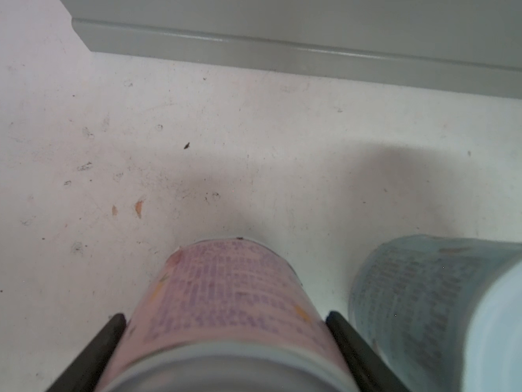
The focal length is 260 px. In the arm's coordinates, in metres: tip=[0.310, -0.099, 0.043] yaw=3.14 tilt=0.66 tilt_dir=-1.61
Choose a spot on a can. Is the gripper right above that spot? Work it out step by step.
Can: at (476, 316)
Spot straight below the gripper: (219, 307)
Gap right in the picture ≈ 0.069 m
Gap up in the picture ≈ 0.011 m, ignoring height (the point only appears below the landing spot because of the viewpoint)
Picture right, in the arm's axes = (cos(yaw), sin(yaw)) = (cos(3.14), sin(3.14)) = (-1.000, 0.002)
Picture up, in the arm's axes = (-sin(yaw), cos(yaw)) = (-0.002, -1.000)
Move = gap right · picture right + gap up · picture up = 0.069 · (-1.000, 0.002) + 0.011 · (-0.002, -1.000) = (-0.069, -0.011) m
New position = tip + move = (0.310, -0.099) + (-0.069, -0.011) = (0.241, -0.110) m
Distance to move = √((-0.069)² + (-0.011)²) = 0.070 m
Lined up (within 0.02 m)? 0.070 ≥ 0.02, so no
